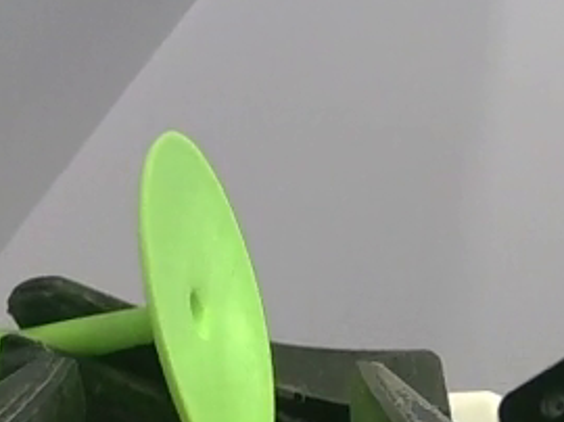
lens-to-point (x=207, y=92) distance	96 cm
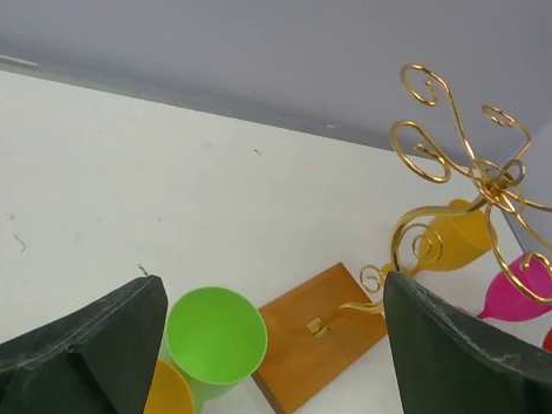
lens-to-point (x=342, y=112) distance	87 cm
